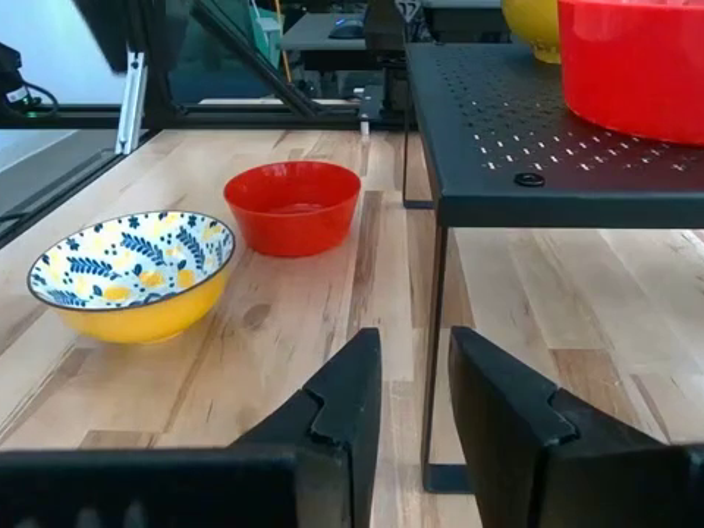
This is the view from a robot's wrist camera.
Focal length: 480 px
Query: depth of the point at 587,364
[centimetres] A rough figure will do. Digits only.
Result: 29
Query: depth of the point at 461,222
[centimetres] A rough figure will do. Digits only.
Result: 15
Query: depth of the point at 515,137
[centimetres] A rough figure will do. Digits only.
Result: 19
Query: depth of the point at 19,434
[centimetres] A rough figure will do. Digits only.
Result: 26
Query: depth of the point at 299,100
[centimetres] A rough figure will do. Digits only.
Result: 70
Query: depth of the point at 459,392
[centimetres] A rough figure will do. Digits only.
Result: 9
